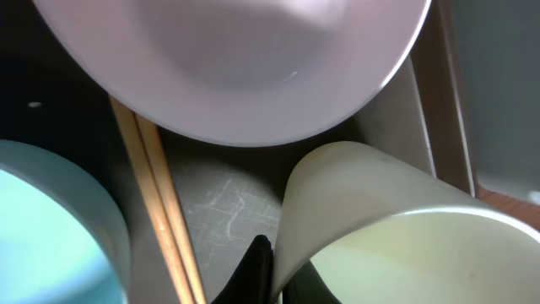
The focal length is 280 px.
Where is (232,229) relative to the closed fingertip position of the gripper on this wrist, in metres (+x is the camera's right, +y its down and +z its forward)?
(-0.020, 0.007, 0.050)

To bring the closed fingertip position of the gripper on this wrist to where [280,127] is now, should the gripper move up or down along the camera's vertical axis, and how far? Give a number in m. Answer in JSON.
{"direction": "up", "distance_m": 0.042}

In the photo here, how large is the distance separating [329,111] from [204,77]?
0.061 meters

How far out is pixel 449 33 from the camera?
0.453 ft

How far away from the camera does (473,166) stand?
0.153 m

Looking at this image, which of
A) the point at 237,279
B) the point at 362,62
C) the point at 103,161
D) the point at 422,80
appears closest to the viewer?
the point at 237,279

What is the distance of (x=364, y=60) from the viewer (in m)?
0.100

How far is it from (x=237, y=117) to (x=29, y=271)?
0.123 m

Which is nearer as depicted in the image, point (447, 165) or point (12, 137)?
point (12, 137)

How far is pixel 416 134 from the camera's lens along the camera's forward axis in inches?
6.05

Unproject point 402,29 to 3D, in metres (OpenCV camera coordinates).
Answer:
(0.043, -0.041, 0.090)

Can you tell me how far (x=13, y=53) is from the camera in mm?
107

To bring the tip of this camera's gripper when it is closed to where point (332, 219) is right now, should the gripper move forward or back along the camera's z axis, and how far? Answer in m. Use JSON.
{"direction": "back", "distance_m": 0.025}

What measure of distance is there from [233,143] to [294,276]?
0.140 ft

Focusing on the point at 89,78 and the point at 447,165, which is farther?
the point at 447,165

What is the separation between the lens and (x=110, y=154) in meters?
0.123

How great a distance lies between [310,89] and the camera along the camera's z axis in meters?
0.113

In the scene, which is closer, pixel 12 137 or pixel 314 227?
pixel 314 227

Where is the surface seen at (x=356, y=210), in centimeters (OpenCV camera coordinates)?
(2.1, 1.5, 6.9)

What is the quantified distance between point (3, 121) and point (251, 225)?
11.7 centimetres

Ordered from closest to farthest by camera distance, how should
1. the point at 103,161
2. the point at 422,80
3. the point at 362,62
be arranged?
1. the point at 362,62
2. the point at 103,161
3. the point at 422,80

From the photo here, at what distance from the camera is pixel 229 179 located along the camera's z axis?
138 millimetres

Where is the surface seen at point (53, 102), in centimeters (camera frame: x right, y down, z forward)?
(-9.2, -2.1, 11.4)

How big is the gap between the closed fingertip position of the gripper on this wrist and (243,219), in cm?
5.2

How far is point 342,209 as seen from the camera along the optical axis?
0.073 meters

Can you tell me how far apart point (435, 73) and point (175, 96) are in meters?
0.129
